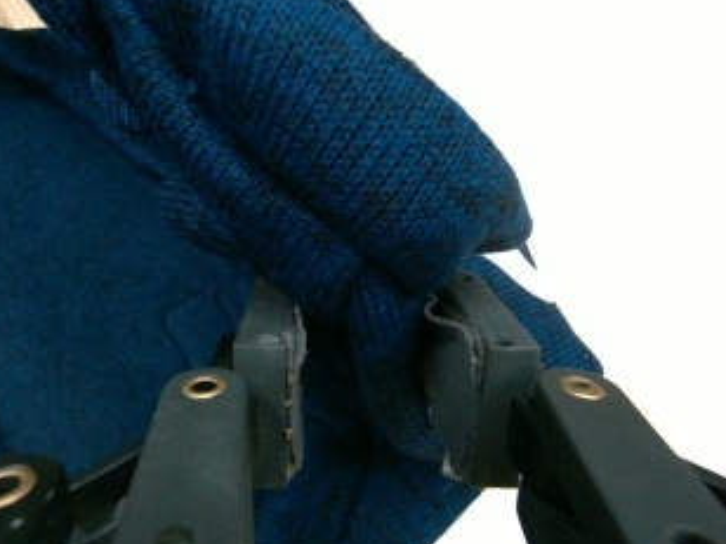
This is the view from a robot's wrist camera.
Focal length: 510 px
Operator: depth from camera for the surface at column 385, row 48
Report lengths in inches. Round it.
Robot: 3
Operator: Range to the surface at column 293, row 335? Report lengths in inches. Round it.
Robot: 3
Operator: How far is the surface at column 672, row 236 from me, looking through this camera? Report lengths in inches. Round it.
Robot: 8
